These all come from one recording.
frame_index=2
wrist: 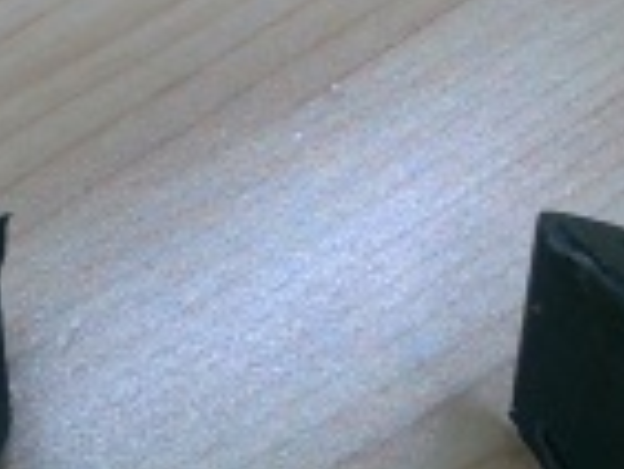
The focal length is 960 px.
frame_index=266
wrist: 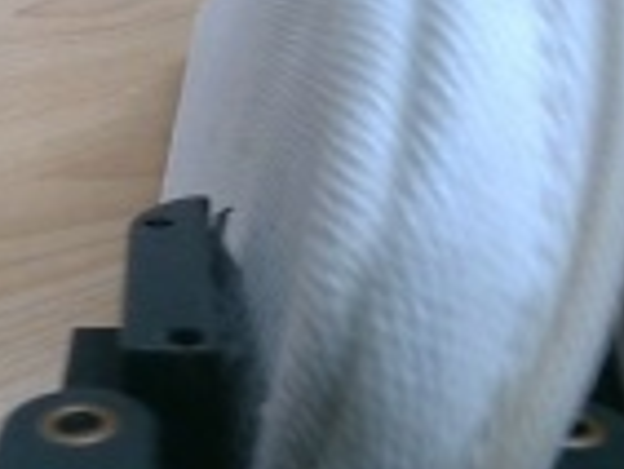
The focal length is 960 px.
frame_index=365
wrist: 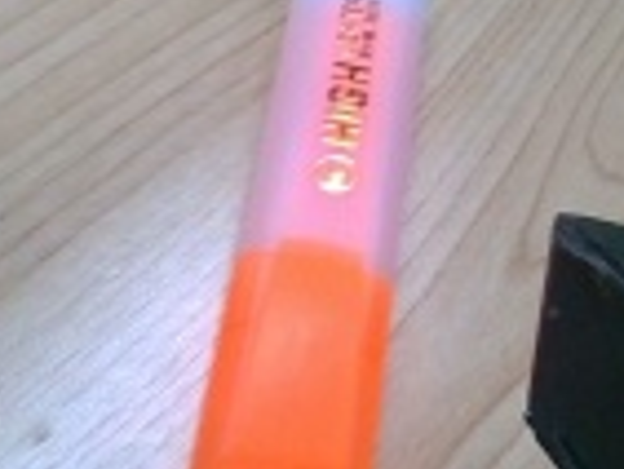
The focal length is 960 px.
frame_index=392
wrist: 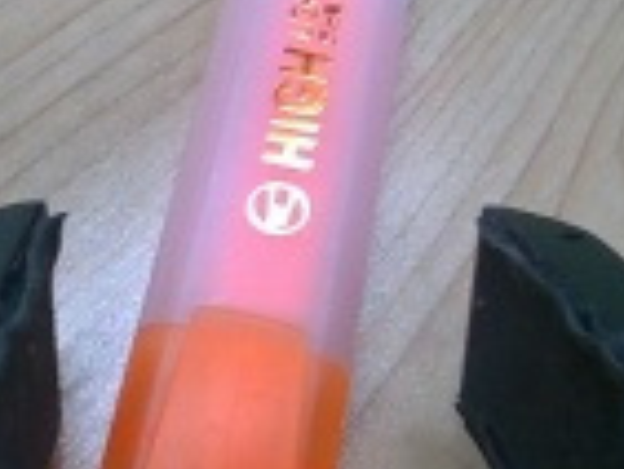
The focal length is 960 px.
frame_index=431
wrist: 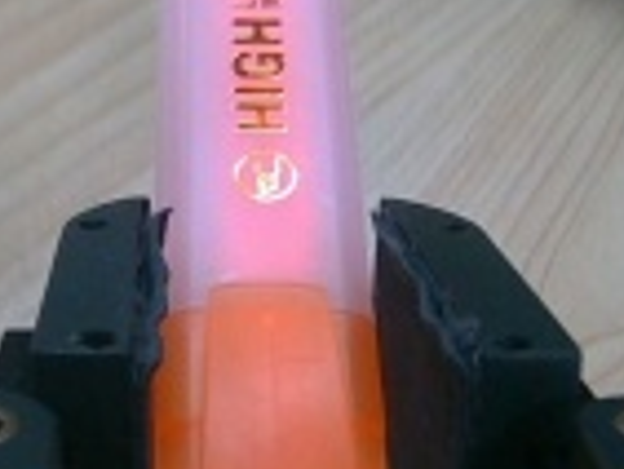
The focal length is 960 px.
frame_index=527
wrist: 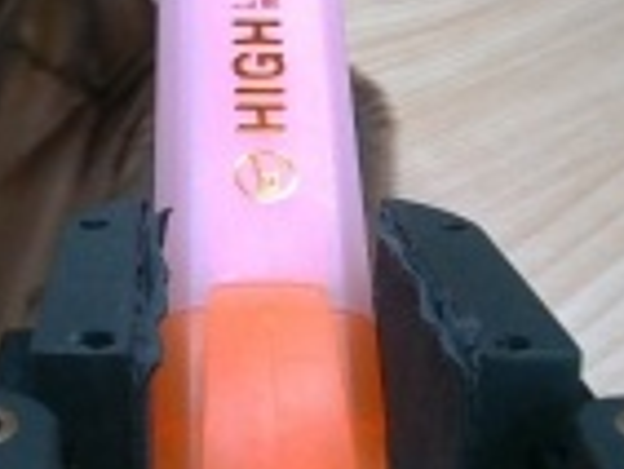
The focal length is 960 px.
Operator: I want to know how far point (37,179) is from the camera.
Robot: 257 millimeters.
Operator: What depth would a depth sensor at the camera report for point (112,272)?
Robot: 87 millimeters.
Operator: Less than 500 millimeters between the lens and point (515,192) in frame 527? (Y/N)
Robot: Y.
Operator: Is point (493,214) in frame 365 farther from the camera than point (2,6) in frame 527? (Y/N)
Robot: N.
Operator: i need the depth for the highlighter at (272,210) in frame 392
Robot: 111 millimeters.
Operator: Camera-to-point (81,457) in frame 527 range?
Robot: 77 millimeters.
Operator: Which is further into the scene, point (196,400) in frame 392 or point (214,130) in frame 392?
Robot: Point (214,130) in frame 392.
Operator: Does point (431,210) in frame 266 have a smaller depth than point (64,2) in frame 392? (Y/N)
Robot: Y.
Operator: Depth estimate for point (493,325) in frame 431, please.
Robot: 83 millimeters.
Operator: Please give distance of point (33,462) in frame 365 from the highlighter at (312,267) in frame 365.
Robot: 48 millimeters.
